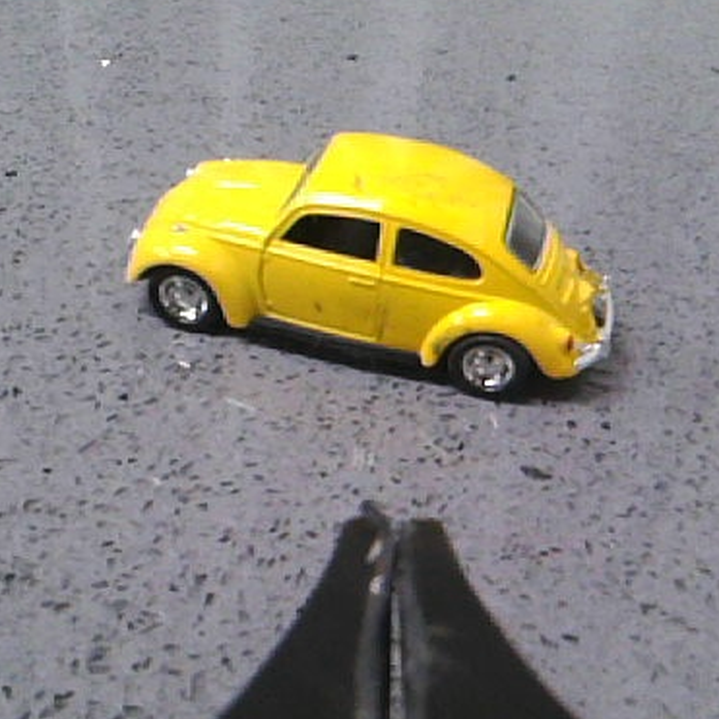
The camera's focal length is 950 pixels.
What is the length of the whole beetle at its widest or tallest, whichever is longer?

About 11 cm

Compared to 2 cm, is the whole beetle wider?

Yes

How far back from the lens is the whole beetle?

About 20 cm

